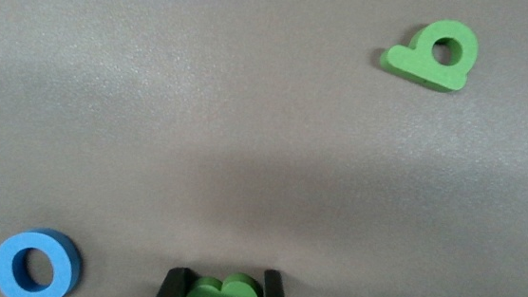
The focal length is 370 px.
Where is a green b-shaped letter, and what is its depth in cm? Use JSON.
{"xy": [434, 54], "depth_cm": 14.6}
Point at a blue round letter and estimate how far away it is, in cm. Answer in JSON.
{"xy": [36, 266], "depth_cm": 15.6}
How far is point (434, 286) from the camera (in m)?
0.16
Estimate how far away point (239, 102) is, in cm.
14.9
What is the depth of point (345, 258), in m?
0.15
